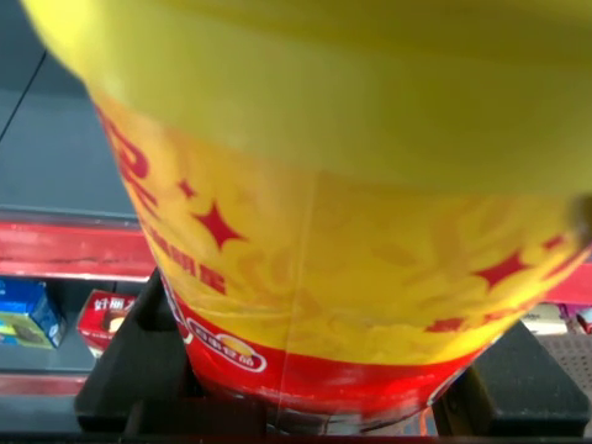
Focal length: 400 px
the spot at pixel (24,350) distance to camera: 561 millimeters
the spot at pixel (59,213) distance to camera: 274 millimeters
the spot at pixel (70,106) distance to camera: 330 millimeters
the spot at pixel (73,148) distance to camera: 306 millimeters
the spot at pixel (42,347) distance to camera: 567 millimeters
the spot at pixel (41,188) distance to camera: 282 millimeters
